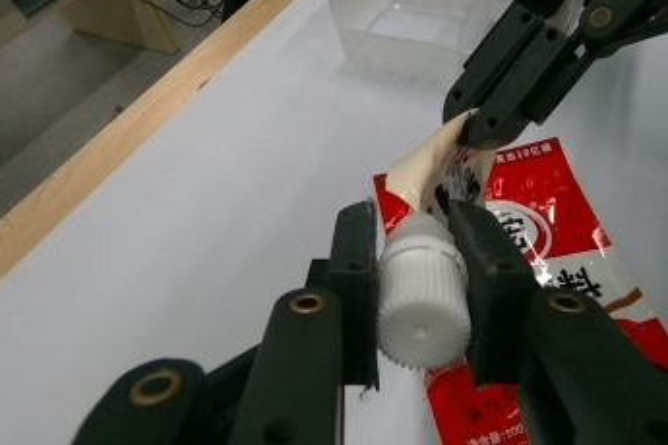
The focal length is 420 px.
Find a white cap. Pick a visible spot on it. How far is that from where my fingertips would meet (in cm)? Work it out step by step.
Where the fingertips would meet: at (404, 240), depth ≈ 11.4 cm
White cap: at (423, 322), depth ≈ 8.1 cm
Ahead = object depth - fingertip depth = 8.1 - 11.4 = -3.3 cm
Right of the fingertips ≈ 0.1 cm
Down from the fingertips ≈ 1.4 cm
Total distance = √(ahead² + right² + down²) = √((-3.3)² + 0.1² + 1.4²) = 3.6 cm
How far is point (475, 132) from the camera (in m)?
0.128
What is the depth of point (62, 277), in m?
0.336
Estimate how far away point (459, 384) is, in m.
0.247
